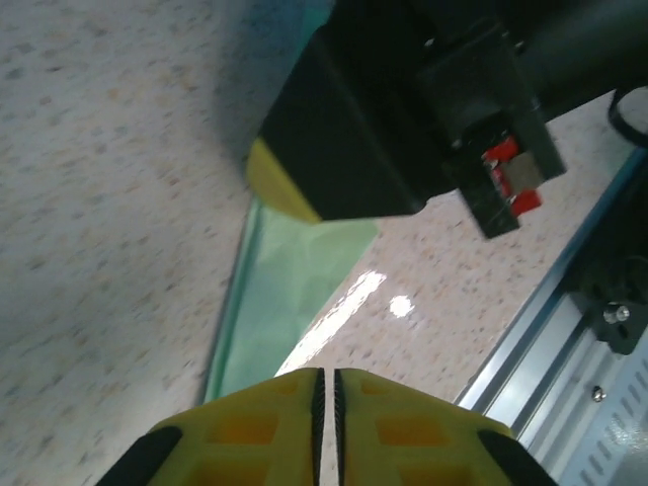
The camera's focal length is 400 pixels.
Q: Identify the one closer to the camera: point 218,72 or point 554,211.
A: point 218,72
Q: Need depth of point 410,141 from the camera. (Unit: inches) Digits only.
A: 4.5
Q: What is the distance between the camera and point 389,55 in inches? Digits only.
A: 4.1
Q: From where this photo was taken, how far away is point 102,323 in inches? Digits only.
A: 5.6
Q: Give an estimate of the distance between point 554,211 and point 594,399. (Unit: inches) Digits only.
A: 4.7
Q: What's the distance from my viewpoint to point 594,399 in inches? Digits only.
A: 9.5
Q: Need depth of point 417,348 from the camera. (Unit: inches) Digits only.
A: 7.7
